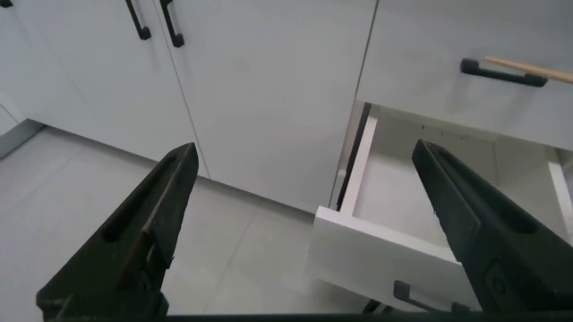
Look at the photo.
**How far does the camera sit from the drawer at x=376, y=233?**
The drawer at x=376, y=233 appears at a camera distance of 36 cm.

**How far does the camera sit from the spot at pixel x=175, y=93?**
The spot at pixel x=175, y=93 appears at a camera distance of 67 cm.

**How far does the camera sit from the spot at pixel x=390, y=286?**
The spot at pixel x=390, y=286 appears at a camera distance of 44 cm.

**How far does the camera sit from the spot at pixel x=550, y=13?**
The spot at pixel x=550, y=13 appears at a camera distance of 34 cm.

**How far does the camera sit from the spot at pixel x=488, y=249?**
The spot at pixel x=488, y=249 appears at a camera distance of 8 cm.

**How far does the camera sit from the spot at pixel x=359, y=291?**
The spot at pixel x=359, y=291 appears at a camera distance of 50 cm.

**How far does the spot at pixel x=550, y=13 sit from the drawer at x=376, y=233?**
As the crow flies, the drawer at x=376, y=233 to the spot at pixel x=550, y=13 is 33 cm.

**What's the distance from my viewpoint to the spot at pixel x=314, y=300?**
Looking through the camera, the spot at pixel x=314, y=300 is about 78 cm away.

